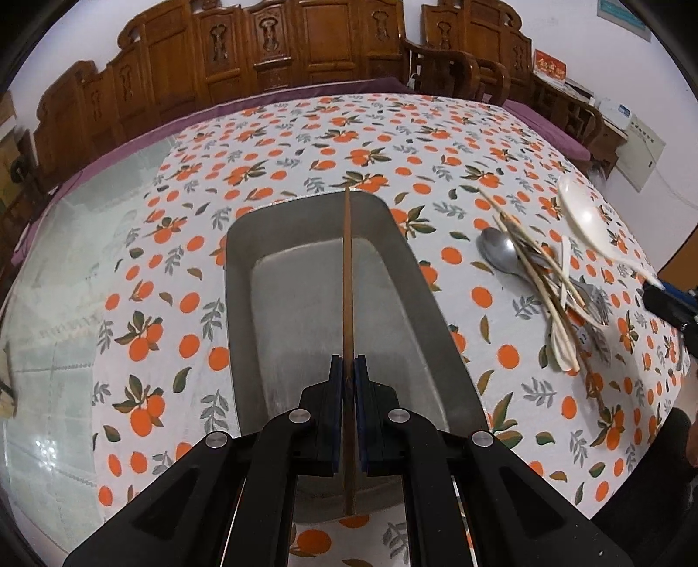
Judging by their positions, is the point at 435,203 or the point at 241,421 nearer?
the point at 241,421

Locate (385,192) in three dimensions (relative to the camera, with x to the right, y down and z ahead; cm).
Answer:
(4.2, -11.8, 28.5)

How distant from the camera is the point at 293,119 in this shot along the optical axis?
0.408 m

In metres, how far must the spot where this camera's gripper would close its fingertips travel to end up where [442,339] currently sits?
0.061

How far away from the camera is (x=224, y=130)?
408 mm

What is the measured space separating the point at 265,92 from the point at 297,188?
3.261ft

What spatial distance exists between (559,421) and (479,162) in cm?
35.7

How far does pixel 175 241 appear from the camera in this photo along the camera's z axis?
0.252 meters

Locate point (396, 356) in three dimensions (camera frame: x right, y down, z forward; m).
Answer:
(0.035, 0.043, 0.188)

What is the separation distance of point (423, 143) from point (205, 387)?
1.382 ft

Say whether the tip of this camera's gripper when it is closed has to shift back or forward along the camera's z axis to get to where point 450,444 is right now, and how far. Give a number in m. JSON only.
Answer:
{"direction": "back", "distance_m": 0.060}

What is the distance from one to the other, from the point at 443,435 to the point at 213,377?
170 mm

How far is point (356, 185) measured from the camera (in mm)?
291

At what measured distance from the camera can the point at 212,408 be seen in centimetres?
16.6

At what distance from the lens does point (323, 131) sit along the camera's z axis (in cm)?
37.3

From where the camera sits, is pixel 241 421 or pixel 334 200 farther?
pixel 334 200

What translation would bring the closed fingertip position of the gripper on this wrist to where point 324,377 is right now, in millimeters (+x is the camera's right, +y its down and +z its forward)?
(-16, 20, 48)

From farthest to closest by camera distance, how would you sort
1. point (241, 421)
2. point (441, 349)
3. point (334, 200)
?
point (334, 200) → point (441, 349) → point (241, 421)

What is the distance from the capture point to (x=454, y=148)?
0.353m

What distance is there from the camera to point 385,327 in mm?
200

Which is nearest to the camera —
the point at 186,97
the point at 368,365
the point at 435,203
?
the point at 368,365

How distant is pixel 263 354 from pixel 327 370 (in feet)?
0.162

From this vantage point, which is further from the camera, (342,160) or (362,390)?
(342,160)

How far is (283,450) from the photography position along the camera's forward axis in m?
0.064

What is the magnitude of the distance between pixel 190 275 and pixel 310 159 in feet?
0.707

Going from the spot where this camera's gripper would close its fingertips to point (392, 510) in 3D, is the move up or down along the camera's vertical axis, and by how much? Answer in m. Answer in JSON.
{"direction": "down", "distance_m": 0.104}

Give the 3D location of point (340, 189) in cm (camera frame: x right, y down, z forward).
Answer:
(-1.0, -12.2, 28.8)
